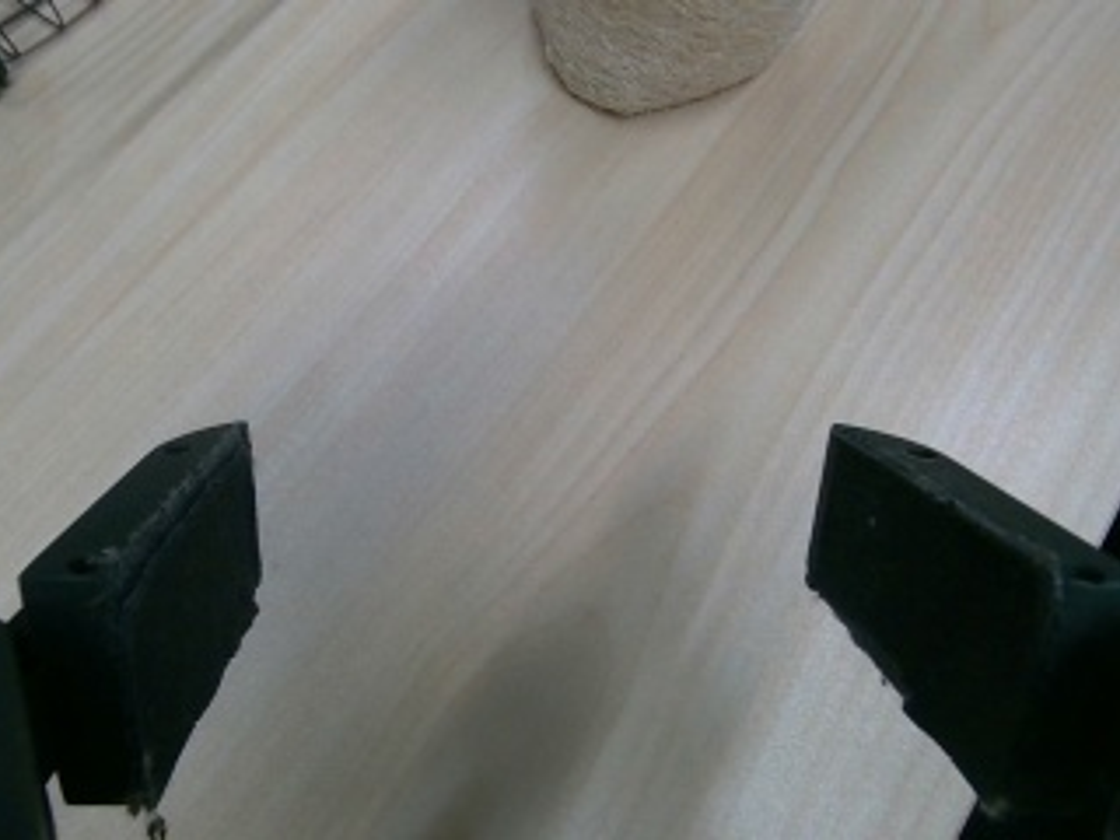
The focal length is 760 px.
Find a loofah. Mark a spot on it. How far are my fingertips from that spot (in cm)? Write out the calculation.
Where the fingertips would meet: at (538, 463), depth ~ 11.2 cm
Loofah: at (642, 54), depth ~ 15.8 cm
Ahead = object depth - fingertip depth = 15.8 - 11.2 = 4.6 cm
Right of the fingertips ~ 2.6 cm
Down from the fingertips ~ -8.3 cm
Total distance = sqrt(ahead**2 + right**2 + down**2) = sqrt(4.6**2 + 2.6**2 + (-8.3)**2) = 9.8 cm
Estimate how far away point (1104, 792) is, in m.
0.066
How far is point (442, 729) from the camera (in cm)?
13.4
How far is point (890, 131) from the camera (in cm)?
17.3
